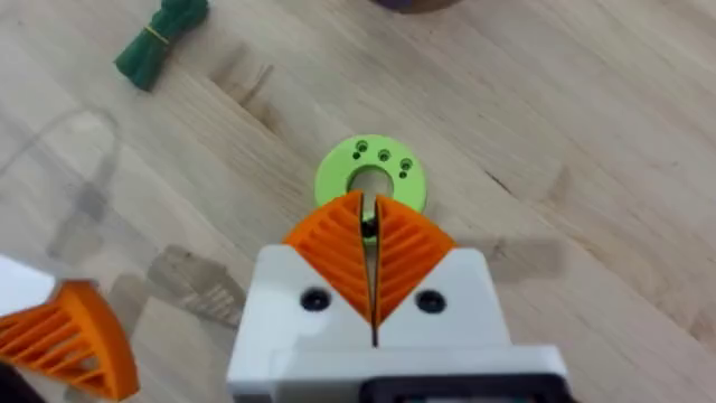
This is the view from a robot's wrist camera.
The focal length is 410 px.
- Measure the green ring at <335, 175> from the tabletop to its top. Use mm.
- Approximately 20 mm
